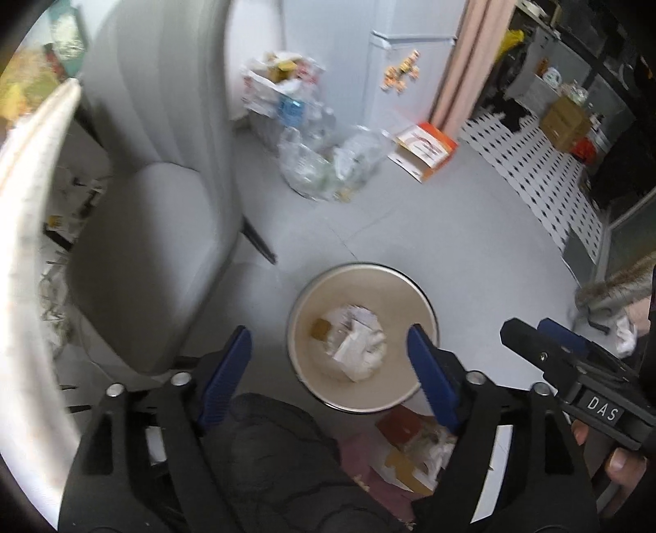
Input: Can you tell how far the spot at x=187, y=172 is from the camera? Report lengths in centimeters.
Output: 45.8 centimeters
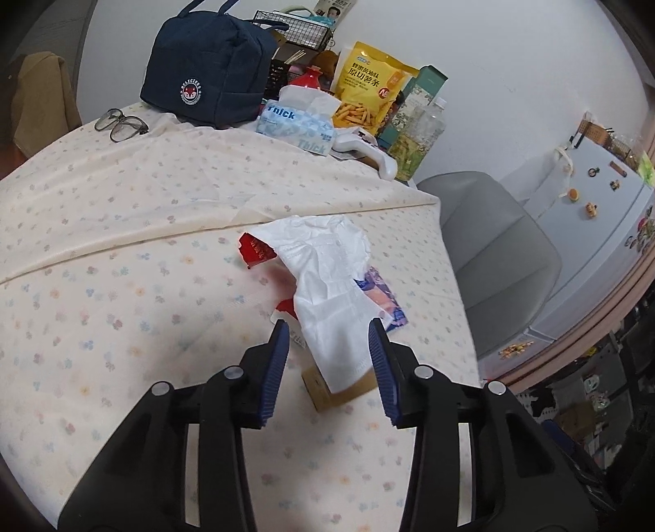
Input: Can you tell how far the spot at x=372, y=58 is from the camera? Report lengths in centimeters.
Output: 54.6 centimeters
